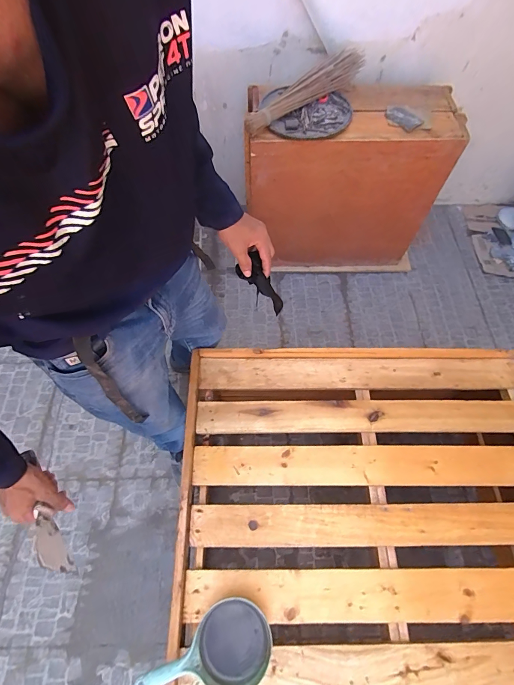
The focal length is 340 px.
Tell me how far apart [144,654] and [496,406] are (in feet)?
3.881

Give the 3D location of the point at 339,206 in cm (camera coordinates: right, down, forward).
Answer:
(30.9, -51.2, 127.6)

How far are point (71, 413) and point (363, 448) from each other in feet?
3.509

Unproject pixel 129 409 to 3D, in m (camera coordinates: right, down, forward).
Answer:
(-0.241, 0.128, 0.644)

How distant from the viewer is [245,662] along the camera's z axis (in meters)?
0.598

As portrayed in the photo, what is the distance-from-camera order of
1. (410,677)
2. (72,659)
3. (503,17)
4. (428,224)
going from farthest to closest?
1. (428,224)
2. (503,17)
3. (72,659)
4. (410,677)

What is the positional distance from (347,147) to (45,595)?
1.651 m

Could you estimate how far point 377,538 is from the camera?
759 mm

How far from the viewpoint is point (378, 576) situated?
0.730m

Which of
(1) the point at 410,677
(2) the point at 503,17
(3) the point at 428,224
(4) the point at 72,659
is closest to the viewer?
(1) the point at 410,677

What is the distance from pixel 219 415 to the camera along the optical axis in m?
0.891

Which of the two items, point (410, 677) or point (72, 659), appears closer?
point (410, 677)

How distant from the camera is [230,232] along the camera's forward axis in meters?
0.552

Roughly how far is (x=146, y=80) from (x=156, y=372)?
0.553m

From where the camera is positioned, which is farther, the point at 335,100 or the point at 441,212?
the point at 441,212

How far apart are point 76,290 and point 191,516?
633 millimetres

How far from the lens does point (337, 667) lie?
2.143 ft

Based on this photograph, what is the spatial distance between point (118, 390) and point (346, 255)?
3.934 ft

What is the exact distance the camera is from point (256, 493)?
1147 millimetres

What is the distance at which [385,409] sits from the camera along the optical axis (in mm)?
903

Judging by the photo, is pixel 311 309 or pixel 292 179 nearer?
pixel 292 179

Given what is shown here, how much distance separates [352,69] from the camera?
1.113 metres

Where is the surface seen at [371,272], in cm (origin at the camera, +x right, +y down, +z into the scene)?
(52.7, -32.1, 156.5)
